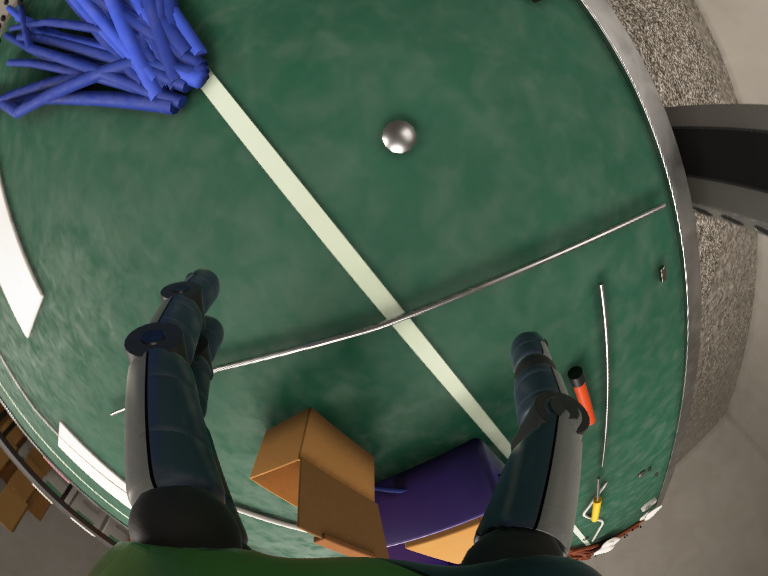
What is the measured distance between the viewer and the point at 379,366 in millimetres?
349

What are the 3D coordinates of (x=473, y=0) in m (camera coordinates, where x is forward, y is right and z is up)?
(0.199, 0.093, 0.298)

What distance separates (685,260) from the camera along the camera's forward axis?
29.8 cm

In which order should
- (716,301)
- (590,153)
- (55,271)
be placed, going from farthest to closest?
(716,301)
(55,271)
(590,153)

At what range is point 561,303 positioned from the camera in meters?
0.33

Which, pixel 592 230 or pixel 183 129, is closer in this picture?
pixel 183 129

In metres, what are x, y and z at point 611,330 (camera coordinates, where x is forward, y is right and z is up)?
(0.348, 0.332, -0.062)

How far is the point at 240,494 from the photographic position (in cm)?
47.2

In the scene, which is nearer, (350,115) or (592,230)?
(350,115)

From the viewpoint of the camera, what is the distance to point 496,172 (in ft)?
0.89

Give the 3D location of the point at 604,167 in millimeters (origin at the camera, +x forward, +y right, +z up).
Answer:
(266, 258, 141)

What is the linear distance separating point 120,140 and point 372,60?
12.27 inches

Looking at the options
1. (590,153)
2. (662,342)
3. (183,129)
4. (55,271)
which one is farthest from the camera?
(662,342)

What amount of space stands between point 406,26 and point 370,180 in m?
0.17

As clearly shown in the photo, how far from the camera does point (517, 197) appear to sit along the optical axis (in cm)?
28.1

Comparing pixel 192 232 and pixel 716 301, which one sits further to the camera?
pixel 716 301

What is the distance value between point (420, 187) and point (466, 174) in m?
0.05

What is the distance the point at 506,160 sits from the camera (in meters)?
0.27

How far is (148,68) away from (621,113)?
0.54 metres

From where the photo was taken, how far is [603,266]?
0.31 m

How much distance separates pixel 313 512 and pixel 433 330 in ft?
0.77

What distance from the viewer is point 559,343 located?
349mm

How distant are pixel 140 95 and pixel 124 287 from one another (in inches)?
9.76
